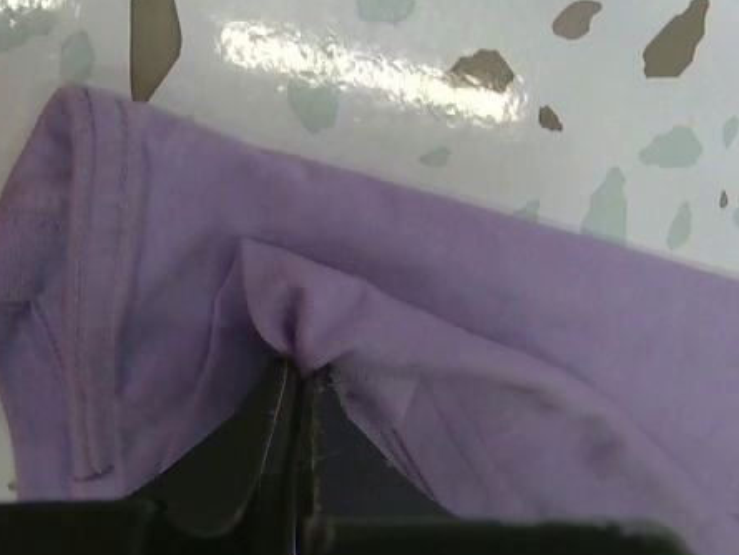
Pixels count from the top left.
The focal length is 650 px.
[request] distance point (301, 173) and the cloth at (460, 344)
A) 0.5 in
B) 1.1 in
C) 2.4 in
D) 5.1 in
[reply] C) 2.4 in
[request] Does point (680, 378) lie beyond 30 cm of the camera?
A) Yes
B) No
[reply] B) No
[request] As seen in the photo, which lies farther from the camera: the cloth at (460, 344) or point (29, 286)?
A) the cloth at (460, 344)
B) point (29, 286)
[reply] A) the cloth at (460, 344)
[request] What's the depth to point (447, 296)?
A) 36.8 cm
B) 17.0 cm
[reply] B) 17.0 cm
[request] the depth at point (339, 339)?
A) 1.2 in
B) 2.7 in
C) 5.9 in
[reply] C) 5.9 in
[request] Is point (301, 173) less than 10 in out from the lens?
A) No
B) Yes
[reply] B) Yes
